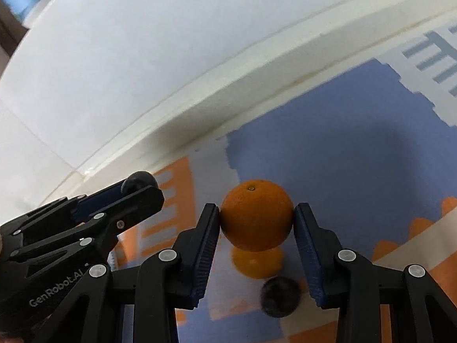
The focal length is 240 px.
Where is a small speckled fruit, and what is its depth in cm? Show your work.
Location: (256, 211)
Endpoints: (256, 179), (256, 251)
Span in pixels = 251 - 179 = 72 px
True span ≈ 3.7 cm
Distance from the camera = focal length · true span / span in pixels = 240 · 3.7 / 72 = 12.3 cm
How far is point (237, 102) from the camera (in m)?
0.273
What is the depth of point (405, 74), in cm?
20.5
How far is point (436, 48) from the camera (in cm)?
20.3
